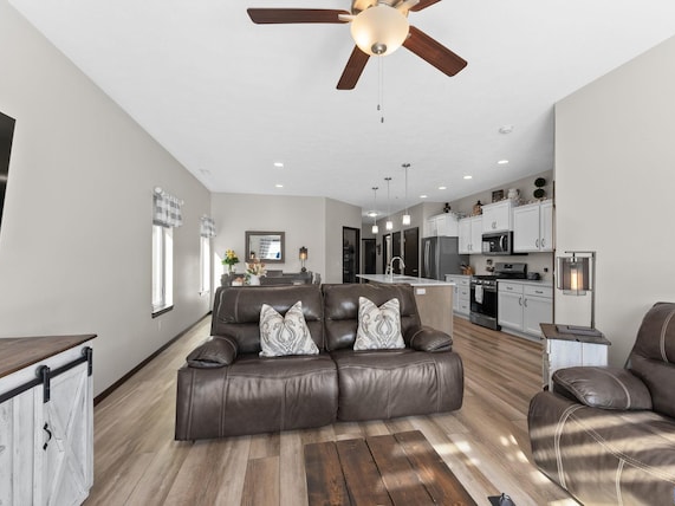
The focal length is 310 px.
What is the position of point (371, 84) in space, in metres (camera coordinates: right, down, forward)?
(0.29, -1.41, 2.57)

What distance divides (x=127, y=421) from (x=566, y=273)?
359cm

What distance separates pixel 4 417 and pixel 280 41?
2406mm

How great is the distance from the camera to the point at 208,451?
2.06 meters

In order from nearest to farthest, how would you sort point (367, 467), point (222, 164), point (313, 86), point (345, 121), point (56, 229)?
1. point (367, 467)
2. point (56, 229)
3. point (313, 86)
4. point (345, 121)
5. point (222, 164)

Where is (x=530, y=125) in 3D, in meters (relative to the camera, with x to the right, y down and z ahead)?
(2.13, -1.40, 3.32)

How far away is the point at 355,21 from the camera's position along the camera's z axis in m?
1.37

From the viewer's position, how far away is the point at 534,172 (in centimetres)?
499

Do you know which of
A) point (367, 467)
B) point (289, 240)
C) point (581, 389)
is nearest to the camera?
point (367, 467)

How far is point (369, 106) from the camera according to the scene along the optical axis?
296 centimetres

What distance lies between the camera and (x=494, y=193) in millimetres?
5937

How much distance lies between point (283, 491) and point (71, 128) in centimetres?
289

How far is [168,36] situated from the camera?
205cm

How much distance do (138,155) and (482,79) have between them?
11.6ft

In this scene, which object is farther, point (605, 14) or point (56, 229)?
point (56, 229)

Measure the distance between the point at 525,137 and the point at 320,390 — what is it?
143 inches

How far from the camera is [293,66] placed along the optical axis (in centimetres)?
237

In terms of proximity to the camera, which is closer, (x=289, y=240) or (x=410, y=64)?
(x=410, y=64)

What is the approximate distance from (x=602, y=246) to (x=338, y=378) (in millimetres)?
2424

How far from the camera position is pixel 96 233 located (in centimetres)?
269

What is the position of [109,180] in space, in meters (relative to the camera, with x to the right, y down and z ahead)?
(-2.07, -0.66, 2.88)

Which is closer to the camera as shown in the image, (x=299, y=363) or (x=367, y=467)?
(x=367, y=467)

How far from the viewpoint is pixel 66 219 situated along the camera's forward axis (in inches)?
91.9
